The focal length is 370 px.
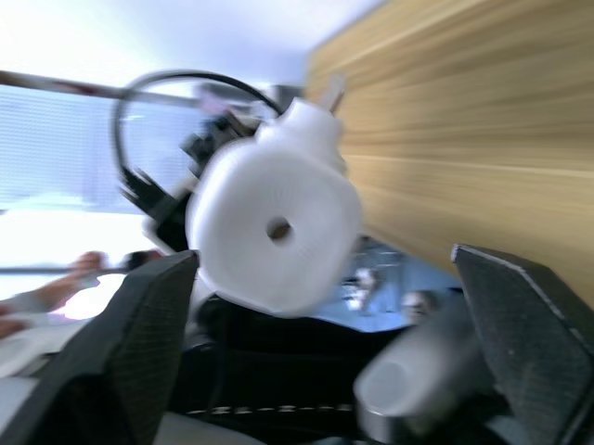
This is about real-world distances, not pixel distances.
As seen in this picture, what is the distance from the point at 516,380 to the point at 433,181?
30.2 centimetres

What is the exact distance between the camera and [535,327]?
0.068 metres

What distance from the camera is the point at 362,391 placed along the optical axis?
0.405 m

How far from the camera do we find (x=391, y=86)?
43.8 cm

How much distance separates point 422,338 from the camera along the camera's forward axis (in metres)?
0.446

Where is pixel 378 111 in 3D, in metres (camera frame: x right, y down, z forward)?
(0.103, -0.141, 0.462)

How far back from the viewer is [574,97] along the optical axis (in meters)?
0.233

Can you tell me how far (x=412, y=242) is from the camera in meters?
0.380

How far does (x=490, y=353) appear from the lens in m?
0.085

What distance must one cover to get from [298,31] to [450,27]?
0.356 metres

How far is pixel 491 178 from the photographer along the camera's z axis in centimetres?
29.1

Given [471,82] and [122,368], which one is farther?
[471,82]

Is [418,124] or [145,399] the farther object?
[418,124]

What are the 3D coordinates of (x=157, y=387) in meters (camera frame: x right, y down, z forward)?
(-0.028, 0.034, 0.073)

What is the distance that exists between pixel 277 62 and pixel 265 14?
0.260 metres

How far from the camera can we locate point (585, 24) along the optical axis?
0.753ft

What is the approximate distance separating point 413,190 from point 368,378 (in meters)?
0.223

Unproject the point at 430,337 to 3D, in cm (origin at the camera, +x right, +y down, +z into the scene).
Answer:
(16.3, 14.3, 44.3)

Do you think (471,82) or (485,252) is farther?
(471,82)

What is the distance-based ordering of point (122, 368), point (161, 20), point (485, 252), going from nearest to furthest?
point (122, 368) < point (485, 252) < point (161, 20)

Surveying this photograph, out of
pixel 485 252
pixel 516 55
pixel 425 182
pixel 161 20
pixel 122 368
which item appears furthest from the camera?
pixel 161 20

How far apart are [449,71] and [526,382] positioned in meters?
0.339

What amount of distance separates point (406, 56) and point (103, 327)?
1.424ft
